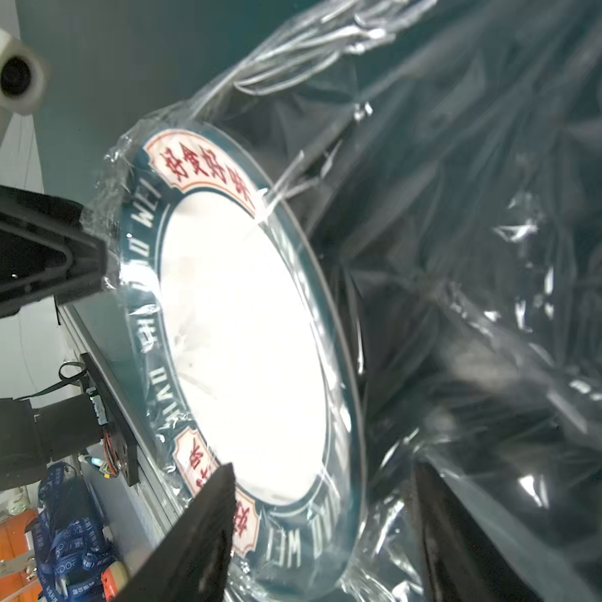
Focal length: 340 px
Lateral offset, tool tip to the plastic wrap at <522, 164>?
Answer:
Around 1.7 in right.
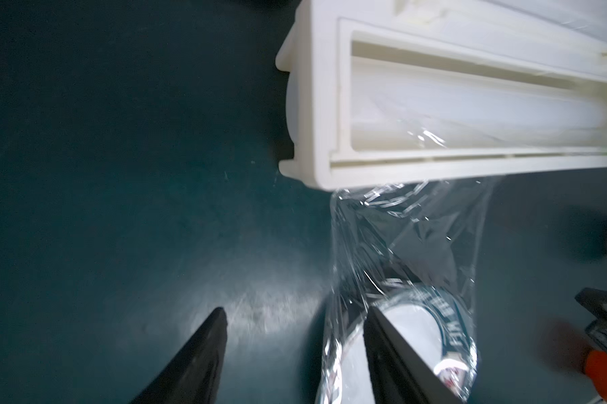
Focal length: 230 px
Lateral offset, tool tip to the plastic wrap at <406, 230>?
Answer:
Around 4.3 in right.
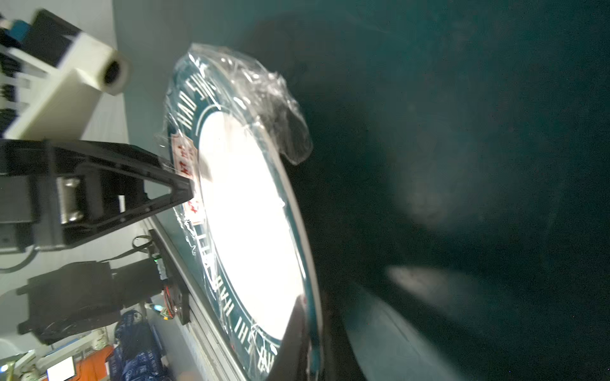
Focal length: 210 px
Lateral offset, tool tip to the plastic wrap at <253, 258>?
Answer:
Around 1.7 in left.
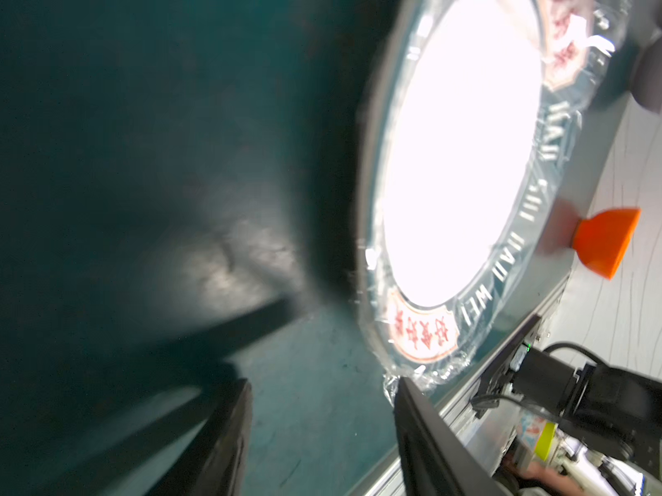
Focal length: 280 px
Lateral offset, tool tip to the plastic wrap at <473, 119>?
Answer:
Around 2.7 in right.
